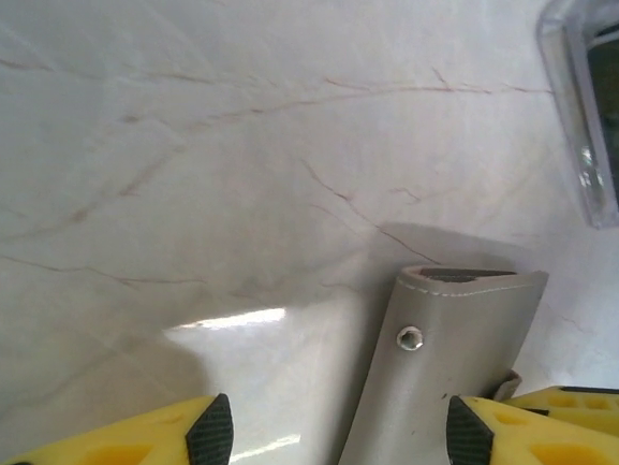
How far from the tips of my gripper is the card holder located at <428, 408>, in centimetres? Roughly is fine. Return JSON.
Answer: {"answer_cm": 4}
